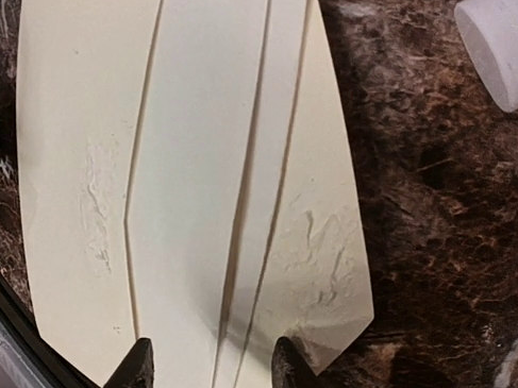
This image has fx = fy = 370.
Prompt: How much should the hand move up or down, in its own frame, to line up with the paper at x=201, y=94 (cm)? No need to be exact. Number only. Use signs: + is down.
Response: -6

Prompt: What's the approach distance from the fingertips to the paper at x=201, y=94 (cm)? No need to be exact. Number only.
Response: 4

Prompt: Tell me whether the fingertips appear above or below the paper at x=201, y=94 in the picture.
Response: below

